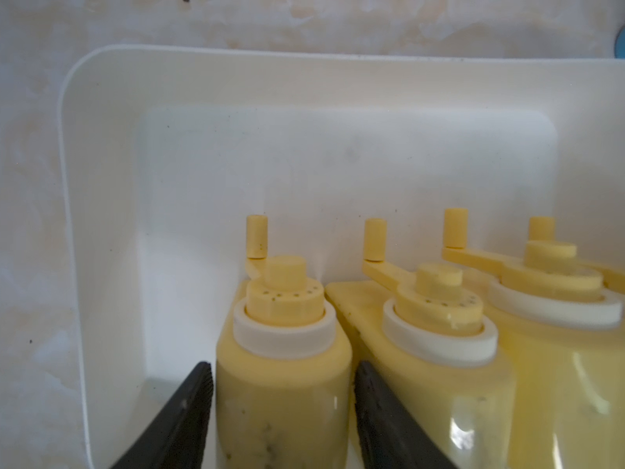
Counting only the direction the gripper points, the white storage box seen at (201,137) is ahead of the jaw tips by nine centimetres.
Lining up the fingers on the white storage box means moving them five centimetres left and six centimetres up.
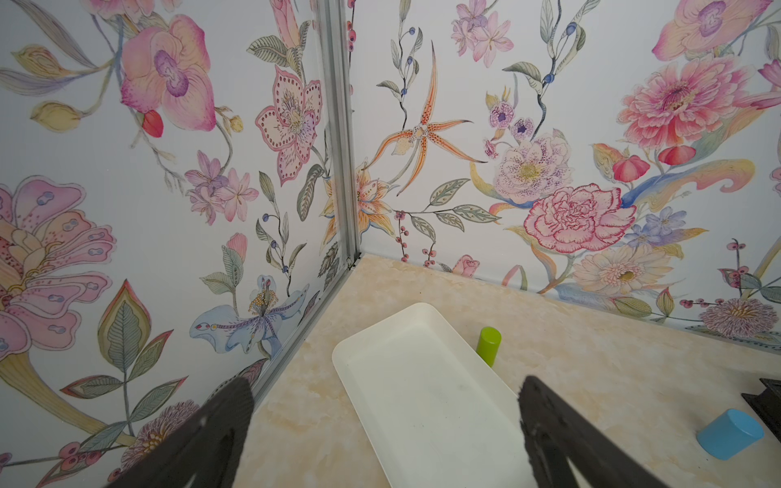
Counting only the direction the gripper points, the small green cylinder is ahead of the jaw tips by twenty-three centimetres.
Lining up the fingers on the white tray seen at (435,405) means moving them seven centimetres right and twenty-eight centimetres down.
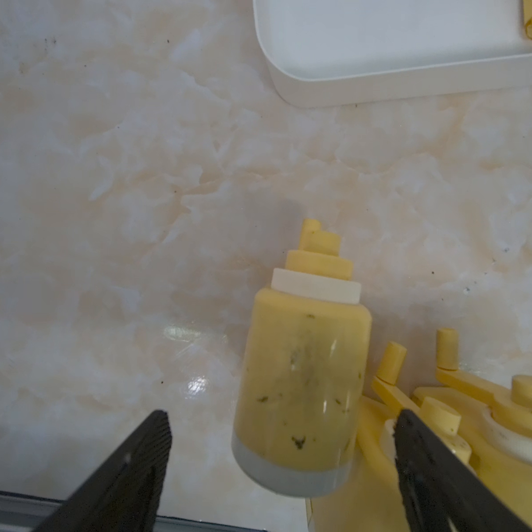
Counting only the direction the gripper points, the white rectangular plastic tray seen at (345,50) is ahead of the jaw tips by fifteen centimetres.
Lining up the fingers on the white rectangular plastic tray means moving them four centimetres right and eleven centimetres up.
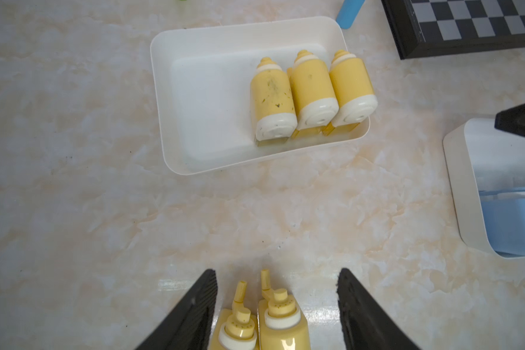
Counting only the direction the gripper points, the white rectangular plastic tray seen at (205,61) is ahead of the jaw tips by twenty-eight centimetres.
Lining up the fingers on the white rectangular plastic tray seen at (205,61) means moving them eleven centimetres left and nine centimetres up.
